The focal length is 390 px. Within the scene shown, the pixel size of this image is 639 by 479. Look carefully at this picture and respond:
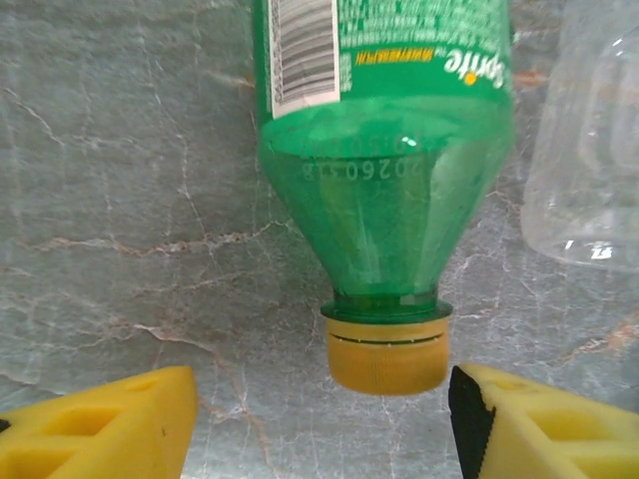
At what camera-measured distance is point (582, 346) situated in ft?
0.508

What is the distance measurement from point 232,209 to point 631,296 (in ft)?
0.542

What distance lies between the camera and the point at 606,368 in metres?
0.158

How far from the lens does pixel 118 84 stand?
112 millimetres

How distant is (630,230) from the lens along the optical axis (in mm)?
104

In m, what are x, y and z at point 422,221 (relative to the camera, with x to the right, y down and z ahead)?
(0.022, -0.004, 0.080)

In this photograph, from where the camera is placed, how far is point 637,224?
10.2 centimetres

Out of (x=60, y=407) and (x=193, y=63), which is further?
(x=193, y=63)

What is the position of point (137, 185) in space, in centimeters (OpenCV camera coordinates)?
(-5.2, -1.6, 11.4)

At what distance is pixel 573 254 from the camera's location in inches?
5.61

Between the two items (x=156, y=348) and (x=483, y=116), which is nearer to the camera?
(x=483, y=116)

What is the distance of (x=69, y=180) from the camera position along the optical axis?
10.9 cm

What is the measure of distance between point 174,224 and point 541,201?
116 millimetres

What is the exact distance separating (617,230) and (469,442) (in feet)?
0.239

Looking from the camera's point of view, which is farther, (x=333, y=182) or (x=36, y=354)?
(x=36, y=354)

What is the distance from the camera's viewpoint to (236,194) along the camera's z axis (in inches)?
4.75

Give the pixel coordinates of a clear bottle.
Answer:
(589, 151)

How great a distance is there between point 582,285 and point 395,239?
11.8cm
